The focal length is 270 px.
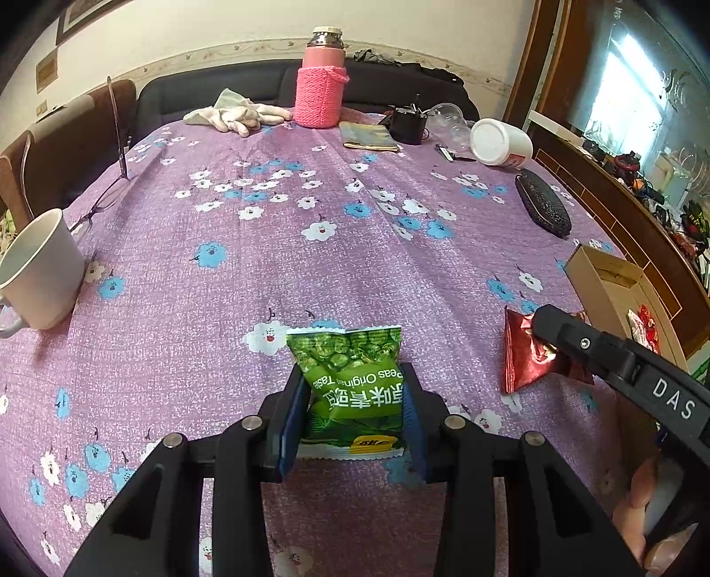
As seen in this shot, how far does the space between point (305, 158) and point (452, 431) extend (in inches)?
12.92

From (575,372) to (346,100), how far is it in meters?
1.40

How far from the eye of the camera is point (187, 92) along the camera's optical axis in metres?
0.88

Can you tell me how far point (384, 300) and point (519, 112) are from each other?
1.67 m

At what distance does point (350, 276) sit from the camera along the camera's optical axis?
18.4 cm

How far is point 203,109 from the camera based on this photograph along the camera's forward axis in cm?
34.6

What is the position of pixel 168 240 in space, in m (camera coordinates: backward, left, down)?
(-0.185, 0.153, -0.048)

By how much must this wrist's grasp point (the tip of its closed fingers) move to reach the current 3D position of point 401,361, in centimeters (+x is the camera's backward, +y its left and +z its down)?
(-2.1, -2.8, 0.1)

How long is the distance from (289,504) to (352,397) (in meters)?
0.06

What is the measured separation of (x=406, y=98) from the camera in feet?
3.58

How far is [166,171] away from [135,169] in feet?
0.18

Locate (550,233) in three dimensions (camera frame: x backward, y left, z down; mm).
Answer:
(-280, -257, -85)

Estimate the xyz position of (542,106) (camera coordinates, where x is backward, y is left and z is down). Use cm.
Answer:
(-85.3, -94.9, -96.3)

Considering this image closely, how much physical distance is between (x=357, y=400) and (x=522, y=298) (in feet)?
0.57

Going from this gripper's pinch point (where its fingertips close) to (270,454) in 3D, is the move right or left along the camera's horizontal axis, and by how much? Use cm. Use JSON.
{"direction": "left", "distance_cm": 2.4}

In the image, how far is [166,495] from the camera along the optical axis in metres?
0.04

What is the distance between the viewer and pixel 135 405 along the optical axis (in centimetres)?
10.7

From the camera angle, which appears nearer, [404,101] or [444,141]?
[444,141]

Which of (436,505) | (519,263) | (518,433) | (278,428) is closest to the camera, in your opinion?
(278,428)

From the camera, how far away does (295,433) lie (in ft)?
0.28

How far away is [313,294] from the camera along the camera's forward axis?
172 mm

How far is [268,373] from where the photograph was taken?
0.14 metres

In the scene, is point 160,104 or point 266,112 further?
point 160,104

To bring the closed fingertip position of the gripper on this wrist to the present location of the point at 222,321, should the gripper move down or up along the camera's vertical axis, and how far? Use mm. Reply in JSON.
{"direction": "up", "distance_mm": 21}

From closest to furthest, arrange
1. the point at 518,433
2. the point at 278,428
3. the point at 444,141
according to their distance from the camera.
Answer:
the point at 278,428 < the point at 518,433 < the point at 444,141

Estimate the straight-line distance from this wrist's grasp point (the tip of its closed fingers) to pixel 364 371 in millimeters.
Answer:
25

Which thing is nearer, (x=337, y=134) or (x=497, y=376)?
(x=497, y=376)
